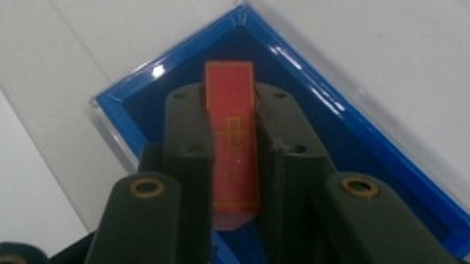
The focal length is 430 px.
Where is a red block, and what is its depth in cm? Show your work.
Location: (235, 142)
Edges: (228, 61), (236, 228)
Size in pixels = sqrt((236 - 228)^2 + (228 - 61)^2) = 167 px
Physical size ≈ 3.8 cm
Depth = focal length * physical size / size in pixels = 430 * 3.8 / 167 = 9.8 cm
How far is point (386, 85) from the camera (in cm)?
19.5
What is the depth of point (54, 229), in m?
0.172
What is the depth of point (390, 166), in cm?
16.2
